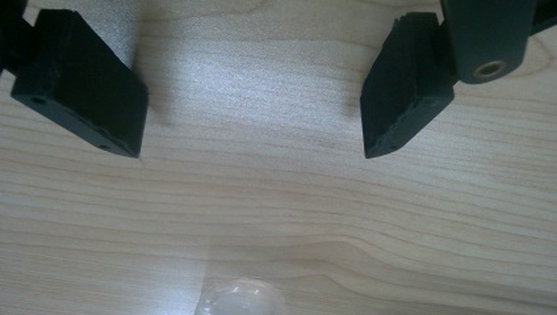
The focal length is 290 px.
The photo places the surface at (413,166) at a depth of 5 inches.
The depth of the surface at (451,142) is 4 inches.
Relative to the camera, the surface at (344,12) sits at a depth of 4 inches.
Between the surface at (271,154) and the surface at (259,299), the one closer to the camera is the surface at (271,154).
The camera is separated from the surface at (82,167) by 5 inches.
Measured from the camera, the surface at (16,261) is 6 inches away.
